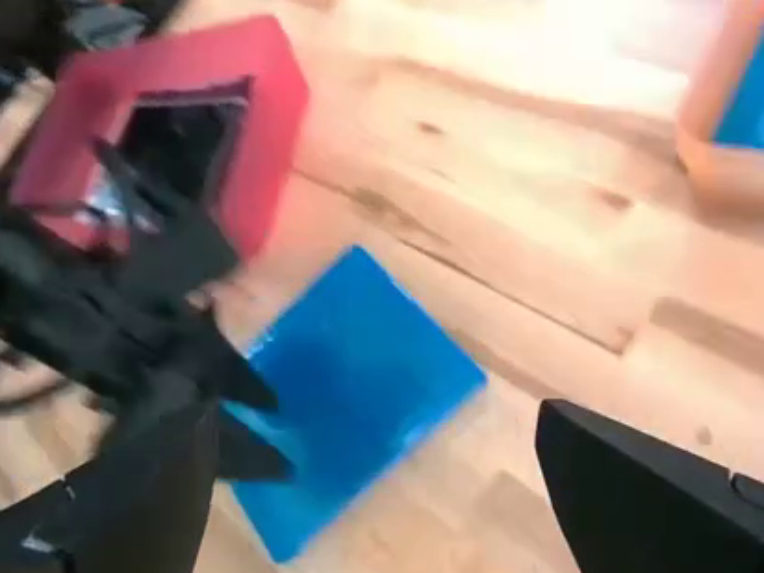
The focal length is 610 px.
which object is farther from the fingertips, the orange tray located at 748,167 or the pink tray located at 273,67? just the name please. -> pink tray
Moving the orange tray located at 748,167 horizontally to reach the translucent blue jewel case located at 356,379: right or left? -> left
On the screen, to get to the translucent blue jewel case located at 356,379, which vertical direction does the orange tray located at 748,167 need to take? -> down
